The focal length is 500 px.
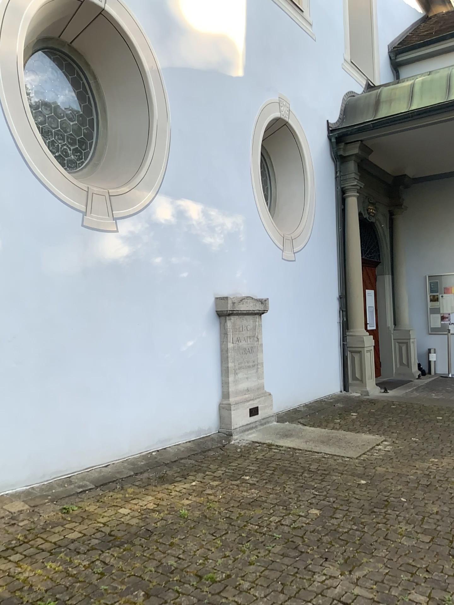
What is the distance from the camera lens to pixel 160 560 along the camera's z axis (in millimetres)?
2781

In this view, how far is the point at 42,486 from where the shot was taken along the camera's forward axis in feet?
12.6

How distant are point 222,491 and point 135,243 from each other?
238 cm

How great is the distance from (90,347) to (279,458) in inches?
79.9

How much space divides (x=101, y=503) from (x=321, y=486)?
1.68 m

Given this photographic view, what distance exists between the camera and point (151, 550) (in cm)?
289

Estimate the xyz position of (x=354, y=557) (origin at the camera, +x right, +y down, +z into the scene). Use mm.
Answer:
(714, 1452, 2789)

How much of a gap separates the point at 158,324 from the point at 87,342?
83cm

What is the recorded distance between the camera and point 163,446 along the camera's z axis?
4848mm

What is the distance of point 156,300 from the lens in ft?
16.2

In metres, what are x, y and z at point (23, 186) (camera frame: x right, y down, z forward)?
(-1.55, -0.84, 3.86)

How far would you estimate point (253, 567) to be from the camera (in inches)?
106

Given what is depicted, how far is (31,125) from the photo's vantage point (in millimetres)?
3959

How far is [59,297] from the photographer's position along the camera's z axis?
13.4ft

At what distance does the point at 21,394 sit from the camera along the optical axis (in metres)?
3.74

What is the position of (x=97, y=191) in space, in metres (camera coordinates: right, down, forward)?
(-1.15, -0.93, 4.49)

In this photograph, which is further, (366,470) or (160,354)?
(160,354)

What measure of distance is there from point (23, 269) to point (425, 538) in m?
3.30

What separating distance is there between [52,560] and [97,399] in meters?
1.66
